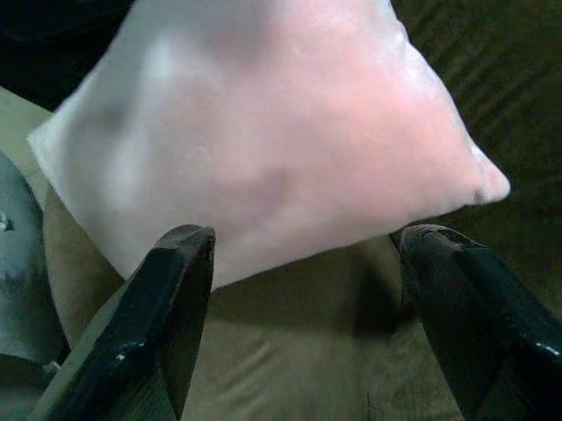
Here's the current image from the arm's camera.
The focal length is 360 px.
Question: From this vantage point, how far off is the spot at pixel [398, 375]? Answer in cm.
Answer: 43 centimetres

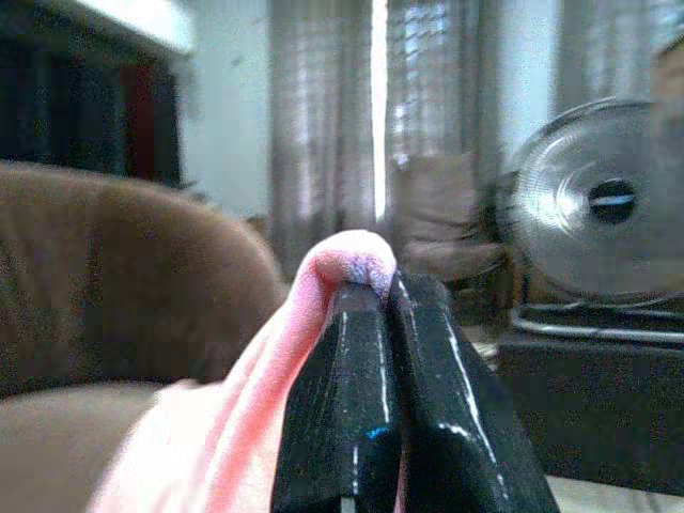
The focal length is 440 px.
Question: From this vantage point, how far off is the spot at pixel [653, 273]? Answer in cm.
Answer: 91 centimetres

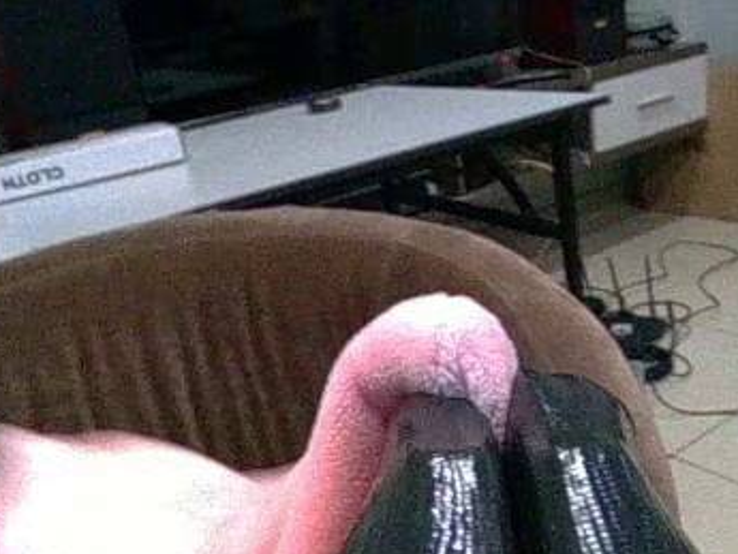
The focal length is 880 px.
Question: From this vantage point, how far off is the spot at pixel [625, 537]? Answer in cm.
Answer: 7 centimetres

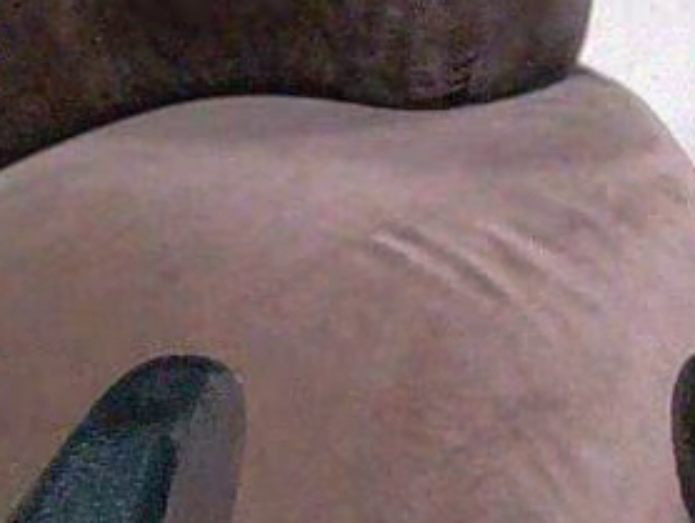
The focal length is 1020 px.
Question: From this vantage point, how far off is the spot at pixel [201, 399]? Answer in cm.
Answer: 9 centimetres

